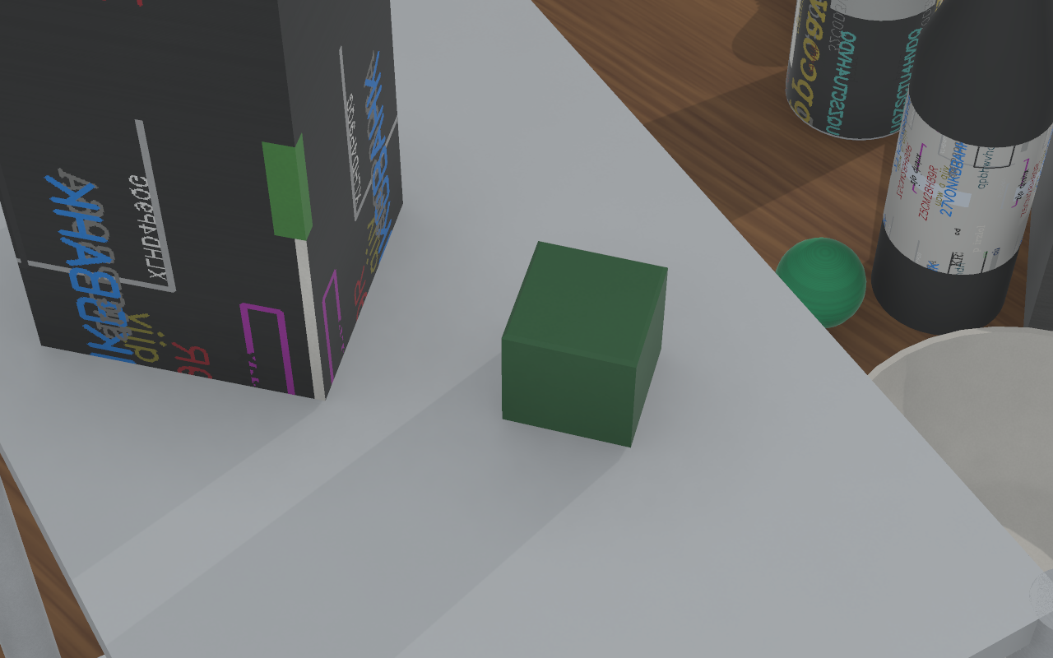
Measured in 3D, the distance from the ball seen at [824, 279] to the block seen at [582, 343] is 400 millimetres.
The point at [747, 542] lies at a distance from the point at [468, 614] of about 68 millimetres.
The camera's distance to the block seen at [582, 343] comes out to 467 millimetres.
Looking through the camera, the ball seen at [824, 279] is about 850 millimetres away.
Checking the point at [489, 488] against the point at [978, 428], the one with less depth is the point at [489, 488].
